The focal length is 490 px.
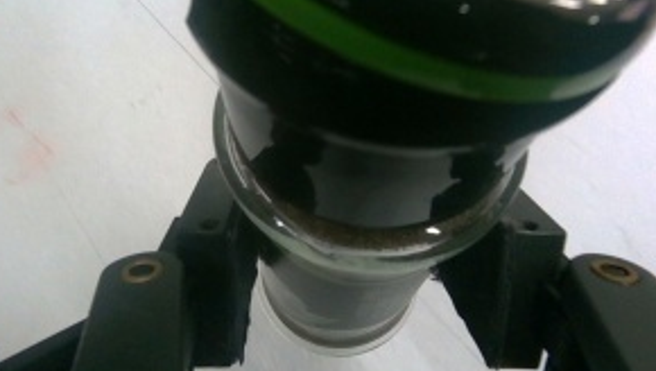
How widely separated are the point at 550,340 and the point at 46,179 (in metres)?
0.22

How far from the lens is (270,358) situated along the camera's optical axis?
0.615 feet

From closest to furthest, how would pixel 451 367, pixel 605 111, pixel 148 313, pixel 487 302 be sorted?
pixel 148 313, pixel 487 302, pixel 451 367, pixel 605 111

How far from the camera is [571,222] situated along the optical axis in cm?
21.6

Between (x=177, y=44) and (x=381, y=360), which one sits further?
(x=177, y=44)

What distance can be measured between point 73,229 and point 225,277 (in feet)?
0.56

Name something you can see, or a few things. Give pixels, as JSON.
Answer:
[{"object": "jar", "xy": [367, 229]}]

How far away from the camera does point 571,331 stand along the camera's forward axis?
68 mm

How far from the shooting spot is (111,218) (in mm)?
214

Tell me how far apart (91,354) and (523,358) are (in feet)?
0.20

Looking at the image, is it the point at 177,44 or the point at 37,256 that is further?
the point at 177,44

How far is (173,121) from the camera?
0.24 meters

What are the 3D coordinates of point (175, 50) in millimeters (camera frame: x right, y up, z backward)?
(-84, 74, -262)

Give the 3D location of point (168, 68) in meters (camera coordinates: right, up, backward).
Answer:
(-0.085, 0.062, -0.256)

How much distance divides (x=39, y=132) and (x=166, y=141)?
0.07m

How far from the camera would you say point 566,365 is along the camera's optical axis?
7.0 centimetres

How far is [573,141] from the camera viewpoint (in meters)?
0.24

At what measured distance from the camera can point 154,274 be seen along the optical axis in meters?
0.07
